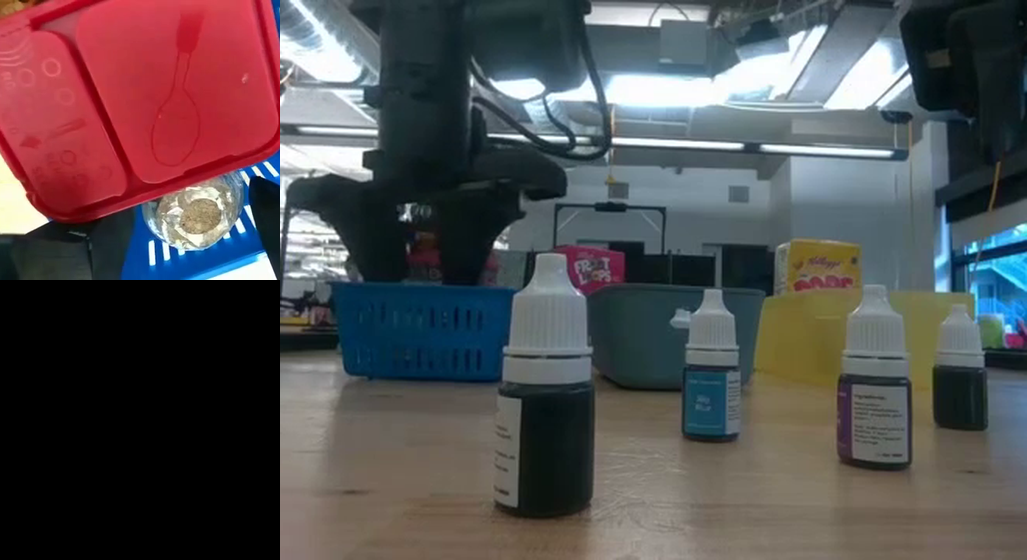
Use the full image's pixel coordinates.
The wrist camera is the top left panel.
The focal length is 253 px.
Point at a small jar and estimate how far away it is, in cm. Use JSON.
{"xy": [194, 214], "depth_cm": 8.7}
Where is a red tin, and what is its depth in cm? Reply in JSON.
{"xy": [129, 102], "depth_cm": 5.1}
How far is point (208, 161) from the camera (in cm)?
5.5
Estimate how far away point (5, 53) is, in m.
0.048
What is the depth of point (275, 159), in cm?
13.2
